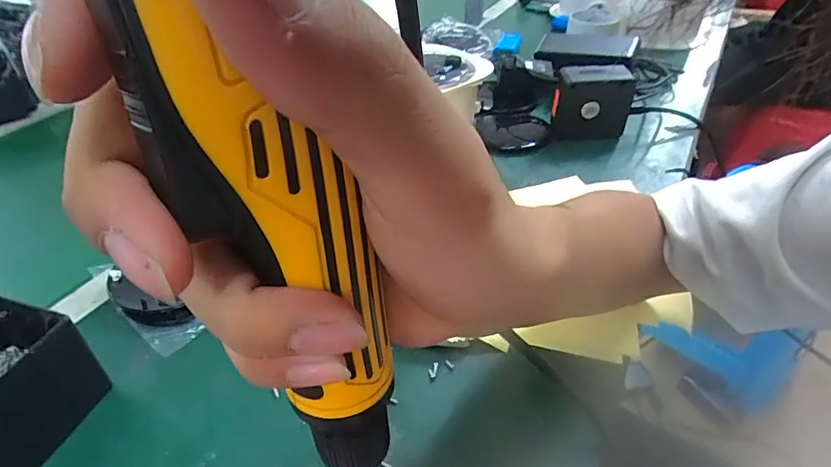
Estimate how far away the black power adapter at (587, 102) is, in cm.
56.7
